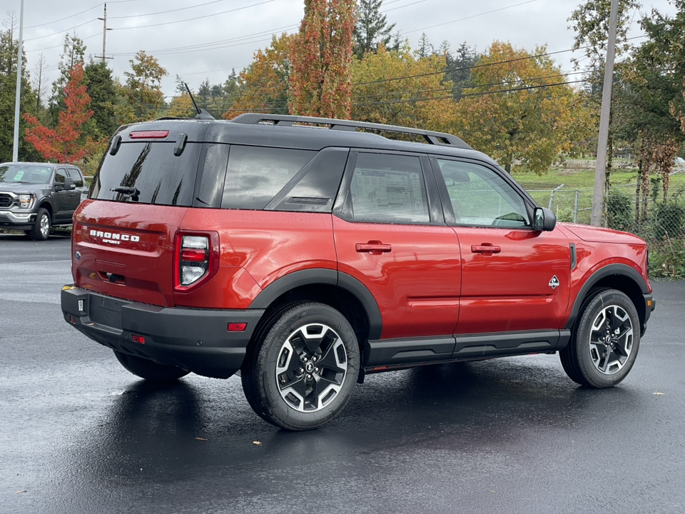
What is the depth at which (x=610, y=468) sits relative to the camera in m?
4.90

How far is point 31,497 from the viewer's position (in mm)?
4141

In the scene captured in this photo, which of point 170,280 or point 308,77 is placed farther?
point 308,77

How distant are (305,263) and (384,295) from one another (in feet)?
2.18

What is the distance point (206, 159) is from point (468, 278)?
2110mm

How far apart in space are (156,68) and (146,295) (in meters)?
33.5

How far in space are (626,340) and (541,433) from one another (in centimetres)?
186

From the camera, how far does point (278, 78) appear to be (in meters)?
66.9

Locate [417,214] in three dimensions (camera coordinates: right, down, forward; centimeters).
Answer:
(53, -30, 585)

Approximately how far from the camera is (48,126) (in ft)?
174

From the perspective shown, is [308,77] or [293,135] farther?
[308,77]

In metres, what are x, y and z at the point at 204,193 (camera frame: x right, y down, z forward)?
(-0.84, -0.39, 5.01)

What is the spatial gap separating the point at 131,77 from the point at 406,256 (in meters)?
33.4

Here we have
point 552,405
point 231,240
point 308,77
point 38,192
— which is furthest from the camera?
point 308,77

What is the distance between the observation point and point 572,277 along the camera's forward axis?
21.6 feet

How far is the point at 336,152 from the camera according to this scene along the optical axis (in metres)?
5.57

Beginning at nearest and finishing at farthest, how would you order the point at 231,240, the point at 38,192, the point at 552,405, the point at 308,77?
the point at 231,240 → the point at 552,405 → the point at 38,192 → the point at 308,77

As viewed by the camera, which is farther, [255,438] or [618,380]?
[618,380]

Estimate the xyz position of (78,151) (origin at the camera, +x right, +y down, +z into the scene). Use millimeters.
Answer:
(-13513, -5380, 42094)

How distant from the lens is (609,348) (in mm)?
6969

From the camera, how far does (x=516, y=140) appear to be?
59.3 metres

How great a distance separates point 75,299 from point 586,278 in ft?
12.9

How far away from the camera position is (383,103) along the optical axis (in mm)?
60000
